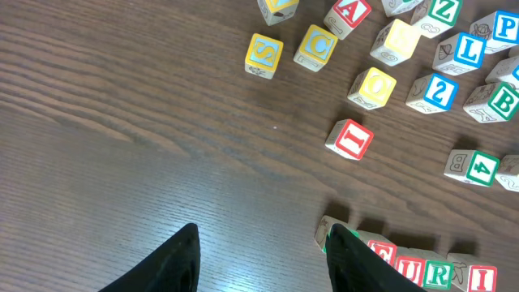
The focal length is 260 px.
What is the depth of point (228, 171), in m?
0.275
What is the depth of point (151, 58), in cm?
26.7
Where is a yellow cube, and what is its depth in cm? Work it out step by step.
Location: (265, 48)
Edge pixels: (257, 74), (269, 38)
Apparent span = √((269 − 257)² + (74 − 38)²) = 38 px
Actual span ≈ 3.5 cm
Depth = focal length × actual span / apparent span = 260 × 3.5 / 38 = 23.9 cm
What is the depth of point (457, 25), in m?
0.290
